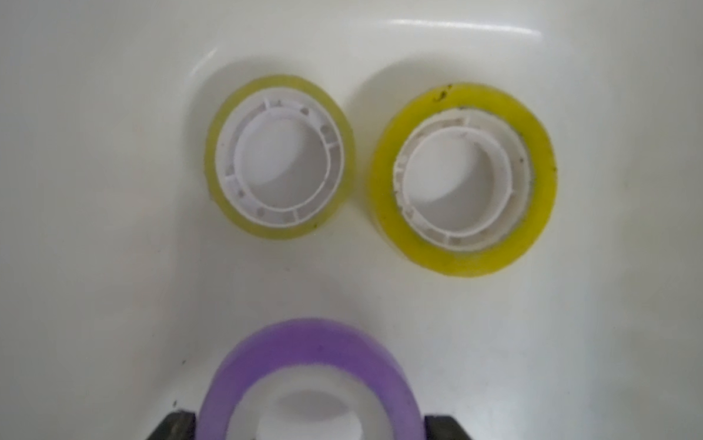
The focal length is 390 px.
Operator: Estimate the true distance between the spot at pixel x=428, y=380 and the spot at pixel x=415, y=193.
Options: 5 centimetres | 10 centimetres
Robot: 5 centimetres
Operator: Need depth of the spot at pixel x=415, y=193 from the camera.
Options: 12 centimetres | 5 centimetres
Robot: 12 centimetres
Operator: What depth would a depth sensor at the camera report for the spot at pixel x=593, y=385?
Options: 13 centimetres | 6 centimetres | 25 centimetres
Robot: 13 centimetres
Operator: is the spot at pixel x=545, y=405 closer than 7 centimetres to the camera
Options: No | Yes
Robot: No
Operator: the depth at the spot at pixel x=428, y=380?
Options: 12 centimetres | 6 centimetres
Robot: 12 centimetres
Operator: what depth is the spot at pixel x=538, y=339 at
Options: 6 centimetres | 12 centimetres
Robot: 12 centimetres
